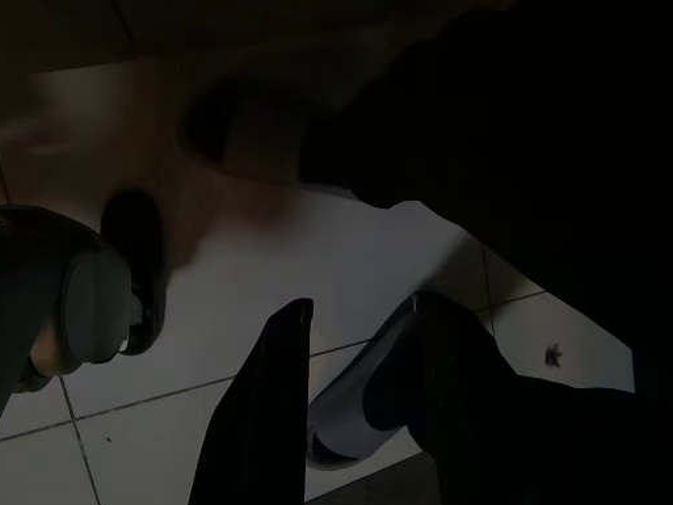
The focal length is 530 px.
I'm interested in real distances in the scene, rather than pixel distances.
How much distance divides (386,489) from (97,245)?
561mm

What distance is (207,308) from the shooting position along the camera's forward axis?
0.612m

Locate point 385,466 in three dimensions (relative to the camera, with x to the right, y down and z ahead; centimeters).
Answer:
(6.4, 28.4, 71.8)

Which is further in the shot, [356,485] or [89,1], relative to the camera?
[356,485]

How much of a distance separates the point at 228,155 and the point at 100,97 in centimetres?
14.5

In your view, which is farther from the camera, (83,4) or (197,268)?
(197,268)

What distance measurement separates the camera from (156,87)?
55.3 centimetres

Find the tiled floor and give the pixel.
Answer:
[163, 451]

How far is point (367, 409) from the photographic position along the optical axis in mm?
625

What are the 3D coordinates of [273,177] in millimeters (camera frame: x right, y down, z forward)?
(-72, -85, 597)

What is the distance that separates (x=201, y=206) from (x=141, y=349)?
168 mm

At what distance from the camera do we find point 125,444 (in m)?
0.618

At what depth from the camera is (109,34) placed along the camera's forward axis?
1.443 feet

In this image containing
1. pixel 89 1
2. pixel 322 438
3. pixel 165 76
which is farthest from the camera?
pixel 322 438

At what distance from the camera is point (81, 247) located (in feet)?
0.952

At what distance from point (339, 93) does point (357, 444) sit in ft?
1.375

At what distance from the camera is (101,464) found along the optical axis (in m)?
0.616

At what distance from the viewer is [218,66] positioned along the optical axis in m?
0.563
